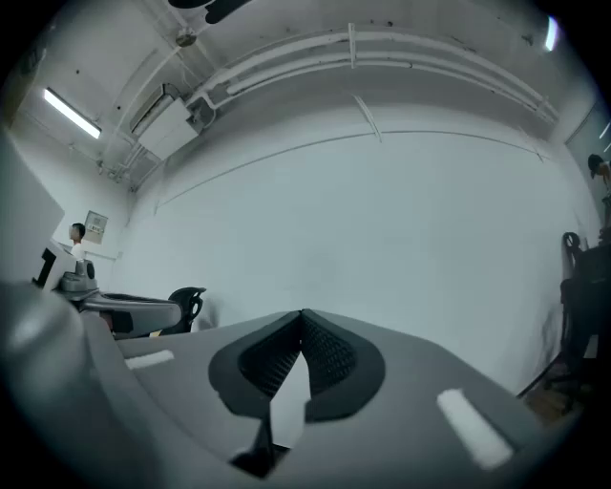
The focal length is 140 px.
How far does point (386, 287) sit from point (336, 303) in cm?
22.9

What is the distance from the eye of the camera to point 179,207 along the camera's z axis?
1.199 m

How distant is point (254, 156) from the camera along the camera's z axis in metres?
1.037

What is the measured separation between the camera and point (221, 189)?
3.418 ft

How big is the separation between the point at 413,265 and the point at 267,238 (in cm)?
74.0

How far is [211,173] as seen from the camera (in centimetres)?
117.4

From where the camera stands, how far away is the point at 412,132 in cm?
72.1

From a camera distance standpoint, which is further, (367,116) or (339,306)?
(367,116)

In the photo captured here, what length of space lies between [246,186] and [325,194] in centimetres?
56.6

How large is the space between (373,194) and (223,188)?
106.7 centimetres

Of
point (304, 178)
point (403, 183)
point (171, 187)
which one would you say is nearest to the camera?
point (403, 183)

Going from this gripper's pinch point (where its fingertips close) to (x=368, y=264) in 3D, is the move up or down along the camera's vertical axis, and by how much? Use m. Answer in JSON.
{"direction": "down", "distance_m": 0.055}

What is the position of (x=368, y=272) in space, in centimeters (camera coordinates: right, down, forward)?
(29.6, 14.5, 60.1)

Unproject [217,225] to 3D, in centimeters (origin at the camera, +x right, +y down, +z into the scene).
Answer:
(-60.0, -10.0, 93.6)

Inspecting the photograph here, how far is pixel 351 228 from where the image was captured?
0.675 meters

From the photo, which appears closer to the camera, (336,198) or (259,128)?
(336,198)

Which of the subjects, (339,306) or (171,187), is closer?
(339,306)

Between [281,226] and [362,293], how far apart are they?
0.526m

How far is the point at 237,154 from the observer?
1130mm

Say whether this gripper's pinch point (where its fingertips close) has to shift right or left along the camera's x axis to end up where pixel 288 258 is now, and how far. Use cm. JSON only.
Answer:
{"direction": "left", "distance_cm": 6.1}

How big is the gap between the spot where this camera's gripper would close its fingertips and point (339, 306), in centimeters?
56.9

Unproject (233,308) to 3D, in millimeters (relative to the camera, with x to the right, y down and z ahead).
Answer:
(-388, 385, 729)

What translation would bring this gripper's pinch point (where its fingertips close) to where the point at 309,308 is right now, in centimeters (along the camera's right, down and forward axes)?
(4.1, 25.5, 51.2)

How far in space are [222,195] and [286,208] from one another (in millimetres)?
592

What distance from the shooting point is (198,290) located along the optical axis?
651 mm

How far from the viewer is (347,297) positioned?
59.6cm

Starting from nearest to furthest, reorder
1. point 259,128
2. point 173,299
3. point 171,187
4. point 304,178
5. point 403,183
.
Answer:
point 173,299 → point 403,183 → point 304,178 → point 259,128 → point 171,187
